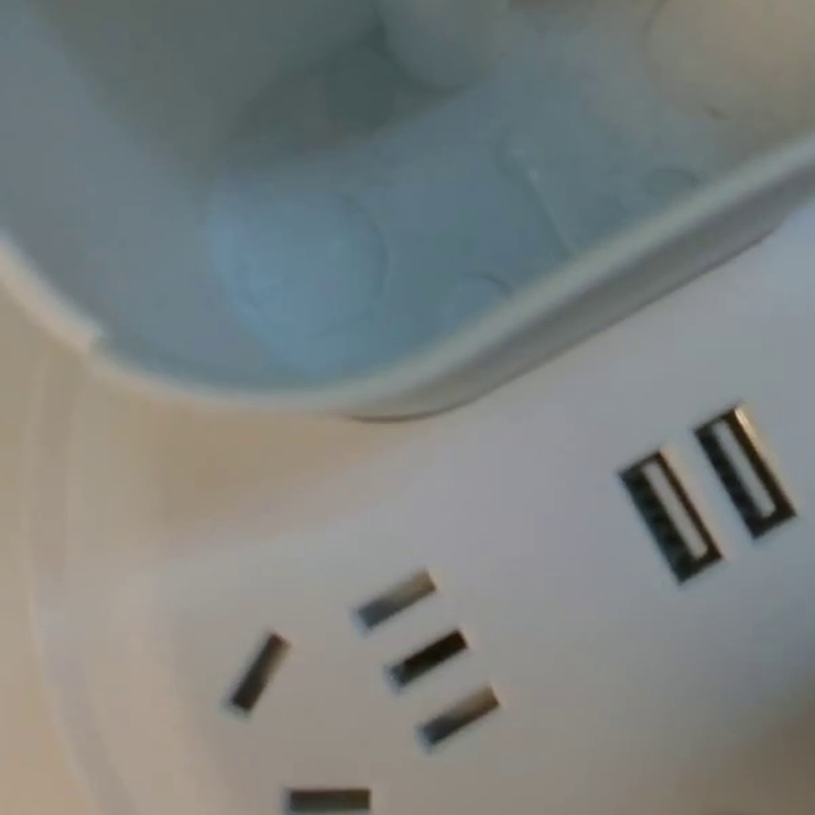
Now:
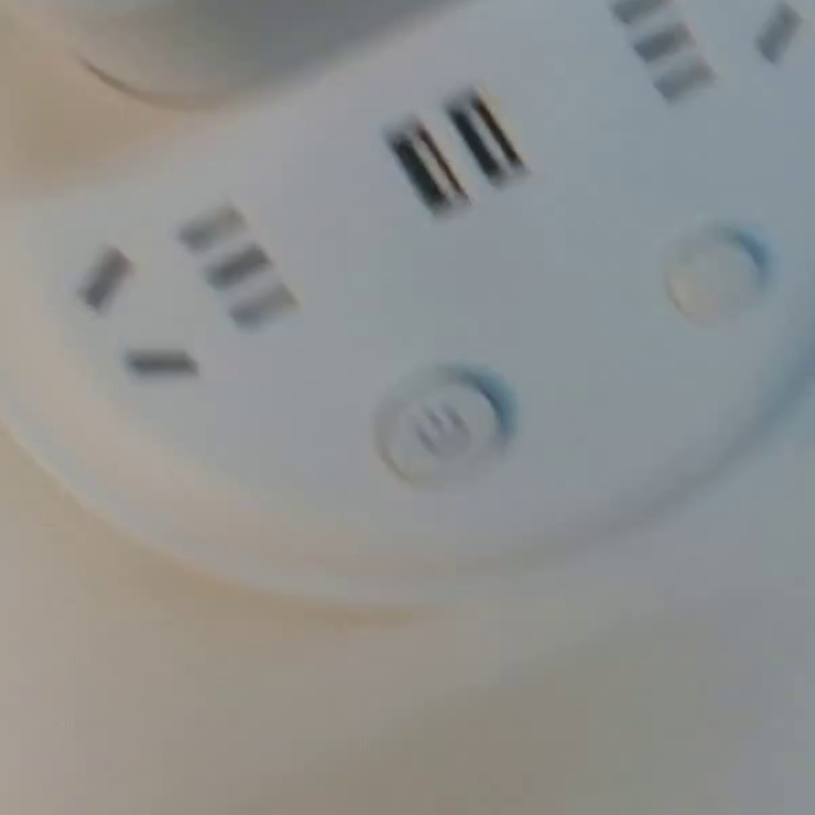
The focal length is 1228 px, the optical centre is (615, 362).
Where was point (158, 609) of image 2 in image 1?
out of view
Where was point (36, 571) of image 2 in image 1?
out of view
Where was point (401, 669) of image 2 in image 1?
out of view
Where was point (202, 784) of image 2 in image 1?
out of view
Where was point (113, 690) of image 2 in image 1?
out of view
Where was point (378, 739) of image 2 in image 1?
out of view
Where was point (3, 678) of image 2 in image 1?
out of view
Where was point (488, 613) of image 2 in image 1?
out of view
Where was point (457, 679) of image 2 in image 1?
out of view
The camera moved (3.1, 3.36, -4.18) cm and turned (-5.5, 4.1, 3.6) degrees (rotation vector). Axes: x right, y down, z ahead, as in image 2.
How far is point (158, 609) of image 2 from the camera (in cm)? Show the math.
Same point in image 1: out of view, so can't triangulate
Estimated depth ≈ 16.4 cm
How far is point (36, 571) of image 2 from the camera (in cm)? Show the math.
Same point in image 1: out of view, so can't triangulate
Estimated depth ≈ 16.0 cm
